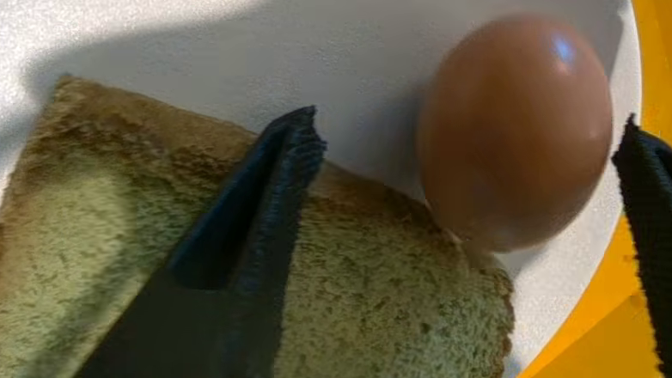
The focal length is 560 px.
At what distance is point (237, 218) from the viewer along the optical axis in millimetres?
92

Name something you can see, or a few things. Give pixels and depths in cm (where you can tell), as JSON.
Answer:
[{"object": "bread", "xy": [343, 319], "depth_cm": 13.6}, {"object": "egg", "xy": [516, 129]}]

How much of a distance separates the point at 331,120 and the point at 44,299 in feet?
0.212

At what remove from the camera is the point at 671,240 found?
0.280ft

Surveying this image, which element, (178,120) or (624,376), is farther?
(624,376)

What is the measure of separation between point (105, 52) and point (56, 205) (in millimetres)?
29

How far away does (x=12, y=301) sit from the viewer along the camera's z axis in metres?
0.111

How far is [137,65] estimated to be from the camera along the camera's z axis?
0.338ft

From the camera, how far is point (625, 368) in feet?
0.708

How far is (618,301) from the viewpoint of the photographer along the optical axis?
0.225 meters

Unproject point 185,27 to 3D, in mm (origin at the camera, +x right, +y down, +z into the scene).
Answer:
(-27, -29, 103)

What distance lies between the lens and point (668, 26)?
0.156 metres

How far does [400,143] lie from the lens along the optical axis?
0.427ft

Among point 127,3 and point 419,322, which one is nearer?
point 127,3

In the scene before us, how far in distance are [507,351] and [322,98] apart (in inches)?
3.76

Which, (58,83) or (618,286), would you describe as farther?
(618,286)

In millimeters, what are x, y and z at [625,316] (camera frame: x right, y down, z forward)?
(123, 55, 224)

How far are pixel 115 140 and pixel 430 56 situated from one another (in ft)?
0.215
